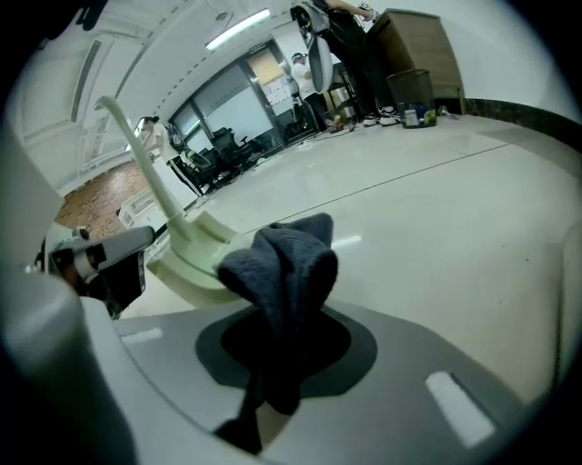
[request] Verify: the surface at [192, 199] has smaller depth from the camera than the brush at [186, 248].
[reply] No
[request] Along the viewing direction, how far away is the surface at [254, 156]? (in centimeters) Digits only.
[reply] 325.9
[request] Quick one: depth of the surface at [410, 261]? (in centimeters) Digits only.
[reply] 10.5
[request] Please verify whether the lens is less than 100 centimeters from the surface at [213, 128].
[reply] No
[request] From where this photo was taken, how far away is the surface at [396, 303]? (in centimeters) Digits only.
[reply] 8.7
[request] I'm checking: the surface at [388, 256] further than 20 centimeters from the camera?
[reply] No
